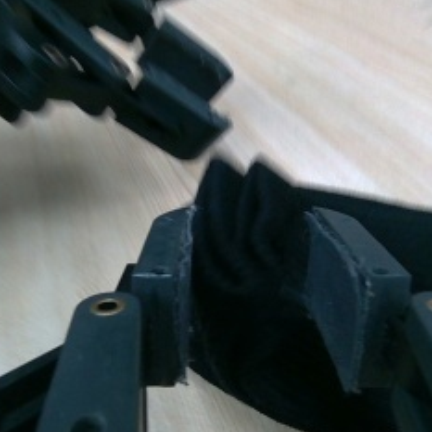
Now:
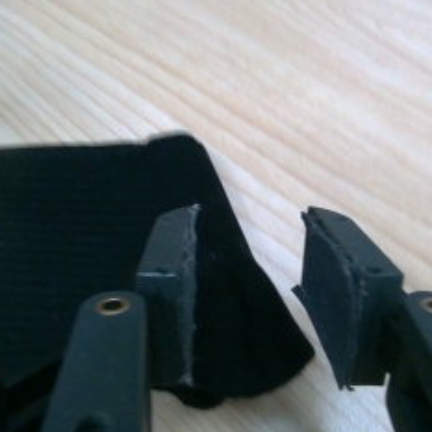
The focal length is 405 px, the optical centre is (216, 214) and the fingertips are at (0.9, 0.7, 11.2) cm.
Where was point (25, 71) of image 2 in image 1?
[356, 102]
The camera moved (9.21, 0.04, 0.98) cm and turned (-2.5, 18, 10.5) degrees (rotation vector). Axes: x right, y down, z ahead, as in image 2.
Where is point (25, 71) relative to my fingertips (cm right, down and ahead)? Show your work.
Same point in image 1: (356, 102)
Lens distortion: small
Without the rotation = (356, 102) rotated by (2.5, -18, -10.5) degrees = (202, 77)
Disparity in x = 202 - 25 = 177 px
Pixels from centre = 202 - 216 = -14 px
Depth = (focal length * move right - pixels from centre * move ahead) / disparity = (405 * 9.21 - (-14) * 0.98) / 177 = (3730.05 - (-13.72)) / 177 = 3743.77 / 177 = 21.2 cm
Right of the camera ≈ -10.1 cm
Down from the camera ≈ -7.5 cm
From the fingertips = (right, down, depth) - fingertips = (-10.1, -7.5, 21.2) - (0.9, 0.7, 11.2) = (-11.0, -8.2, 10.0) cm
If I closed now, would that point be between the fingertips? no
